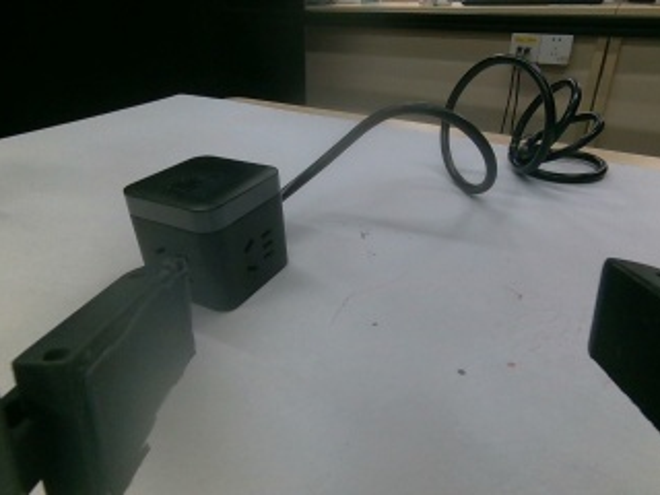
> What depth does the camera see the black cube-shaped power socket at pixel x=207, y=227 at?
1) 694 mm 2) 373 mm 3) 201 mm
3)
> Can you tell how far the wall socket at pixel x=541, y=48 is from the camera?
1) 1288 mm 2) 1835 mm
1)
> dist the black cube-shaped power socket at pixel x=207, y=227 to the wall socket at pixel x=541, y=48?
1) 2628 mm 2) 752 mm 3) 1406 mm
3)
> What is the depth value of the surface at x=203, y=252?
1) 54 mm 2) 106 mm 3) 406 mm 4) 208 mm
4)
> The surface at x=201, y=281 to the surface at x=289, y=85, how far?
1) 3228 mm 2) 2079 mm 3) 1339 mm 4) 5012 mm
3)
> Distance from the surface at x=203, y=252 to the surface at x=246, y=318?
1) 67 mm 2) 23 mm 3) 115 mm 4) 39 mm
4)
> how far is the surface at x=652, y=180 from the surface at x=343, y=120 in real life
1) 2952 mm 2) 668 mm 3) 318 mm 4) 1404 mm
3)
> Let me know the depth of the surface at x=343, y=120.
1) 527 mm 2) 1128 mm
1)
